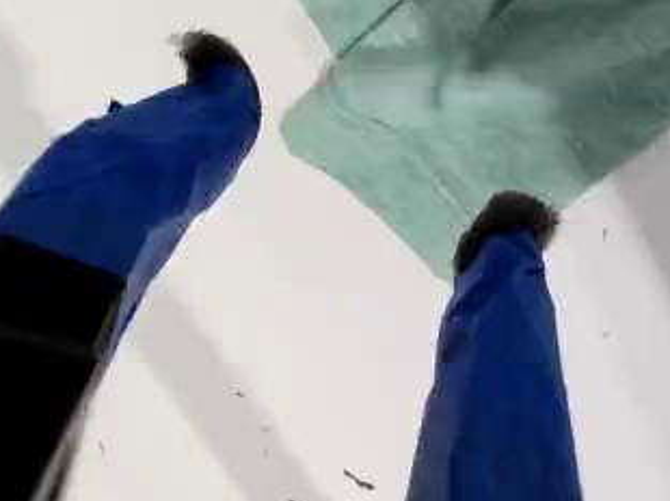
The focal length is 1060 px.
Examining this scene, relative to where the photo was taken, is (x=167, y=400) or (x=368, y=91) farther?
(x=167, y=400)

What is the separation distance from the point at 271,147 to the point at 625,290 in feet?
0.319

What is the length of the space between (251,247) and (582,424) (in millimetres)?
101

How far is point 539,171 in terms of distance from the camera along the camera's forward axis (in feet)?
0.764

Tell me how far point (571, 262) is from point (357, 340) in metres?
0.071

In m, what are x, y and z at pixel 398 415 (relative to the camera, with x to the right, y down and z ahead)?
(0.017, 0.046, 0.290)

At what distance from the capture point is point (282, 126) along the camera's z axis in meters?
0.269

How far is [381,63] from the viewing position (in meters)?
0.243

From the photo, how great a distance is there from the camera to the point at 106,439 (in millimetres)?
369

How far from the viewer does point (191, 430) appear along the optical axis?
342mm

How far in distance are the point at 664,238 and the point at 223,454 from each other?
0.558 ft

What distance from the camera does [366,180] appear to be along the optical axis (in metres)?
0.262

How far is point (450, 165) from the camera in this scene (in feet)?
0.807

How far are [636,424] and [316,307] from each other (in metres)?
0.092

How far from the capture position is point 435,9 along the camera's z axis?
0.230 m

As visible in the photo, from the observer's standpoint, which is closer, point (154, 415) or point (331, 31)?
point (331, 31)

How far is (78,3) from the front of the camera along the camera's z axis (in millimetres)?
293

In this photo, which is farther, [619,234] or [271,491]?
[271,491]

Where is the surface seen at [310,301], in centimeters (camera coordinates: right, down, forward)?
(-0.7, 1.4, 28.9)

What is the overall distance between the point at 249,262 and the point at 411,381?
55 millimetres

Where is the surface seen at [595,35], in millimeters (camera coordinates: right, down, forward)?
(52, -43, 209)
